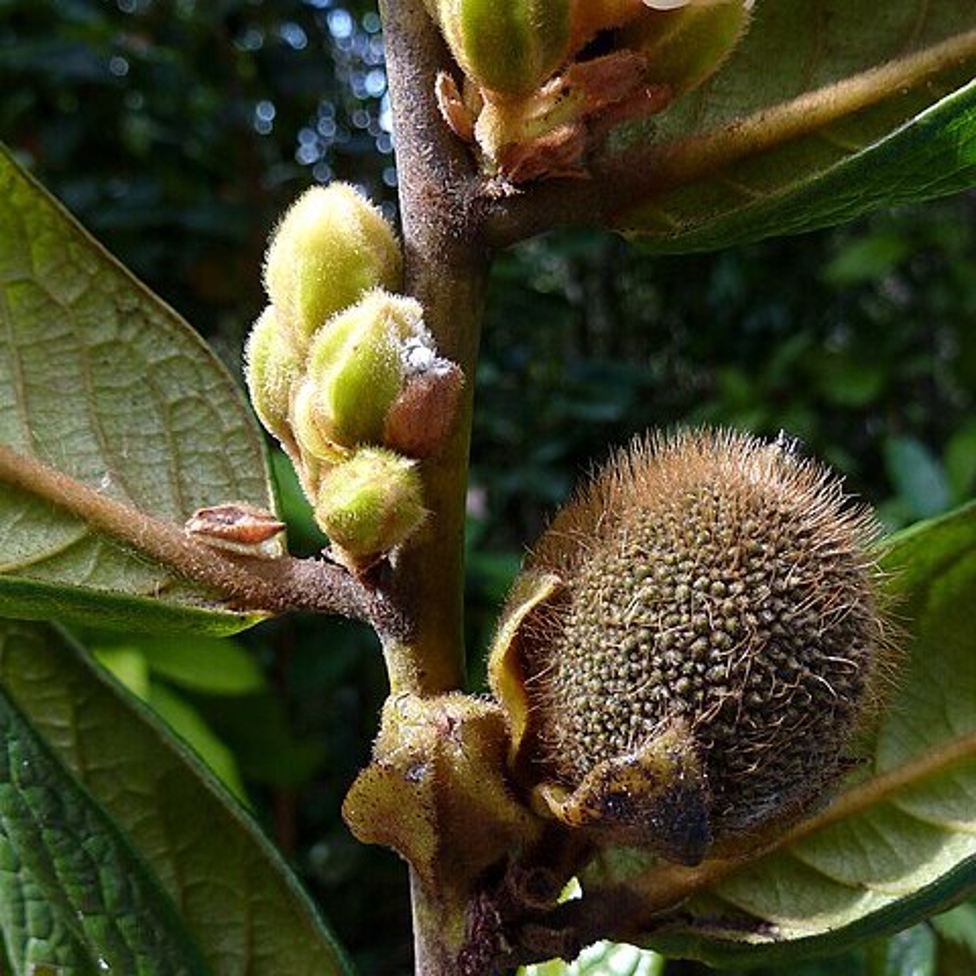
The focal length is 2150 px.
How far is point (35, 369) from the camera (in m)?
0.179
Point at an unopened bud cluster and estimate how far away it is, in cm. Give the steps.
Pixel: (348, 371)
Edge pixels: (320, 188), (381, 558)
Apparent span = √((381 − 320)² + (558 − 188)²) = 375 px
Physical span ≈ 2.7 cm
Distance = focal length × physical span ÷ apparent span = 2150 × 2.7 ÷ 375 = 15.5 cm
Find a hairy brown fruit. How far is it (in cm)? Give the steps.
Pixel: (708, 627)
Edge pixels: (688, 859), (749, 440)
Apparent span = √((749 − 688)² + (859 − 440)²) = 423 px
Physical span ≈ 3.1 cm
Distance = focal length × physical span ÷ apparent span = 2150 × 3.1 ÷ 423 = 15.8 cm
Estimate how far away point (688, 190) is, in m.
0.166
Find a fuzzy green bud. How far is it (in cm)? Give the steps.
Pixel: (358, 373)
Edge pixels: (312, 452), (399, 295)
Apparent span = √((399 − 312)² + (452 − 295)²) = 179 px
Physical span ≈ 1.3 cm
Distance = focal length × physical span ÷ apparent span = 2150 × 1.3 ÷ 179 = 15.6 cm
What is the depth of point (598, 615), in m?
0.156
